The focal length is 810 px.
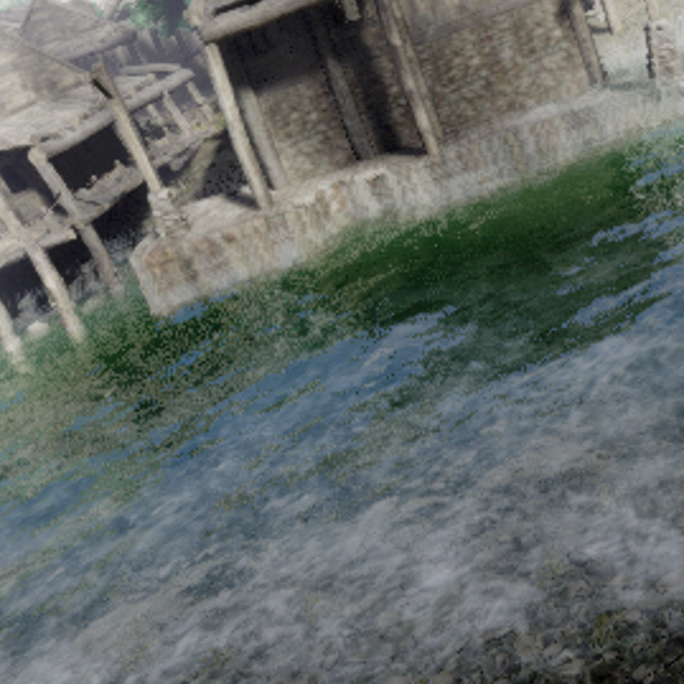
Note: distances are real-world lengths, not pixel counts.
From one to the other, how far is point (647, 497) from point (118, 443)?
431 inches

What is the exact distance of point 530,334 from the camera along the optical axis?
12.9m

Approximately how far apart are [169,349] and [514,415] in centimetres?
1094

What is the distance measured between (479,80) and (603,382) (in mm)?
14144

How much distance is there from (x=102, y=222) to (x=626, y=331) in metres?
23.2

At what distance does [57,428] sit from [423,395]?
9174 millimetres

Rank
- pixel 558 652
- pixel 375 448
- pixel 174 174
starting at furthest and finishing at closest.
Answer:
pixel 174 174 > pixel 375 448 > pixel 558 652

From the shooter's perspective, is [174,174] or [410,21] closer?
[410,21]

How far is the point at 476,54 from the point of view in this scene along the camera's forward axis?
72.0 ft

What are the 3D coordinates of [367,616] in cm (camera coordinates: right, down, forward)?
(33, 255, 829)

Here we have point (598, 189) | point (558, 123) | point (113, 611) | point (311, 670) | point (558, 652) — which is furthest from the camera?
point (558, 123)

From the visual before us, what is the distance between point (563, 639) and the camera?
664 centimetres

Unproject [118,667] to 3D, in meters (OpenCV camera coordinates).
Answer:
(-2.17, 3.26, 9.61)

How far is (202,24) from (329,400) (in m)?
11.3

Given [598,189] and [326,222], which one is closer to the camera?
[598,189]

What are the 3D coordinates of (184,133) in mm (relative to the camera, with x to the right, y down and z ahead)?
(-6101, -8555, 33580)

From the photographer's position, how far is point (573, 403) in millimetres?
10457

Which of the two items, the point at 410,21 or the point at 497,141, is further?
the point at 410,21

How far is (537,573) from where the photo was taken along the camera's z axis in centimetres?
756

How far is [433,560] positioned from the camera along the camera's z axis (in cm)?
863

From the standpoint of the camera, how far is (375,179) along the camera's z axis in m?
21.7

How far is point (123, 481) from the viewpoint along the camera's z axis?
1467 cm

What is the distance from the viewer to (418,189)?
2086 cm
